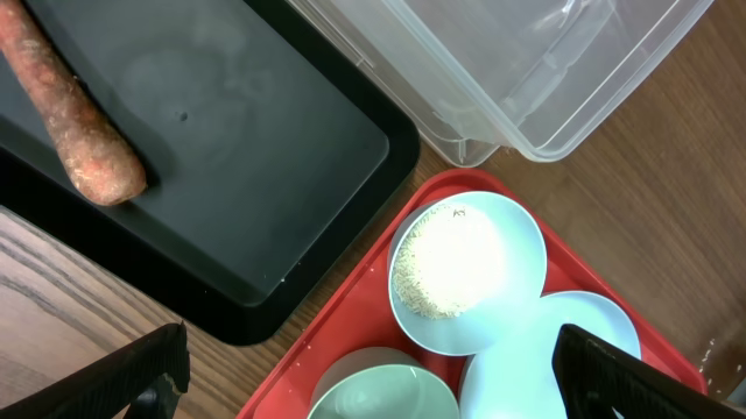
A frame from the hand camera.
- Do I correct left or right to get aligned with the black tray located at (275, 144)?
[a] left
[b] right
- a
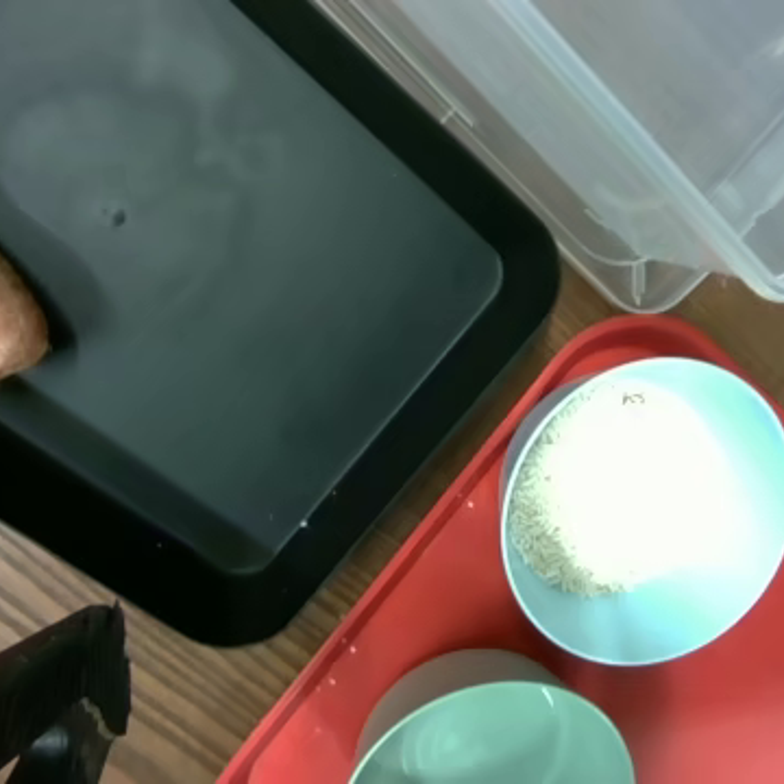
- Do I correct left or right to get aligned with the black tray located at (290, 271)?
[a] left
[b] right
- a
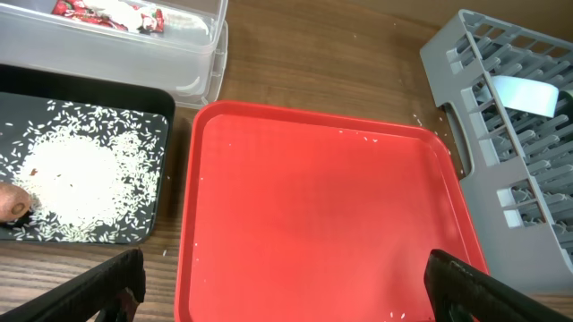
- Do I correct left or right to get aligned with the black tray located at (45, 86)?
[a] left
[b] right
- a
